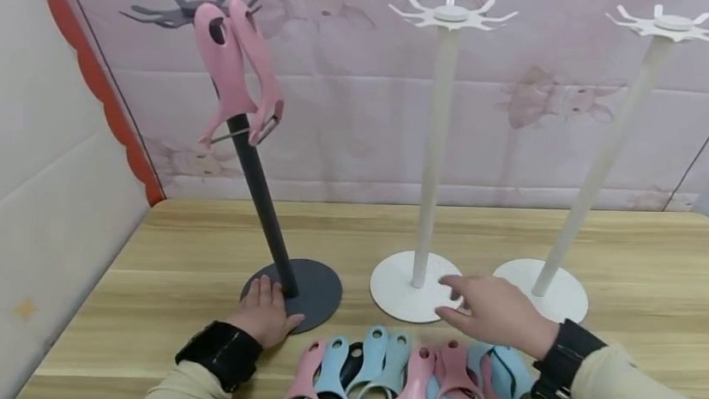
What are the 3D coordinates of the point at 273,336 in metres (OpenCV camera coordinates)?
(-0.092, 0.173, 0.472)

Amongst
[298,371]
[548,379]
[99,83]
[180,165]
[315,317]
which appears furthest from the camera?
[180,165]

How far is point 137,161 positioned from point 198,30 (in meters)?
0.482

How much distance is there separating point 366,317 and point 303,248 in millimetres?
166

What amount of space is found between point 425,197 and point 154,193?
0.512 meters

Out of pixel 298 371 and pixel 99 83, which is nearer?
pixel 298 371

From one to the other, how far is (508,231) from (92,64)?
678 mm

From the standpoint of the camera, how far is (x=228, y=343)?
0.413 m

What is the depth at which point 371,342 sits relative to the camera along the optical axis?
1.669 feet

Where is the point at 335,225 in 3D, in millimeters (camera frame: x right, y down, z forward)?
(-31, 49, 705)

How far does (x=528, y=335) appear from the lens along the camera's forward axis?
1.116 feet

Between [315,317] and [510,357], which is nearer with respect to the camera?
[510,357]

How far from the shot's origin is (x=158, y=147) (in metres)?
0.707

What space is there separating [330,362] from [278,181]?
36.2 centimetres

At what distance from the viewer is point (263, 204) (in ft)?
1.527

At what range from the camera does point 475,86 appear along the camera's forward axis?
0.606 m

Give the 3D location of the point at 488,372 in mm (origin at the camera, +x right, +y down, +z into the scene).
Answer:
(159, 227, 465)

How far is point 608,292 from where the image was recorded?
555mm

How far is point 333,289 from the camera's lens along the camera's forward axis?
23.02 inches

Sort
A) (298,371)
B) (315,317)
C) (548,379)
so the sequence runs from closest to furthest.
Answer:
(548,379), (298,371), (315,317)

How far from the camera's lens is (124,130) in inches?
26.58

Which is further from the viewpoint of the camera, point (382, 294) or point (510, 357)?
point (382, 294)

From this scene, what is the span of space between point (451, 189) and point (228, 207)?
1.281 feet
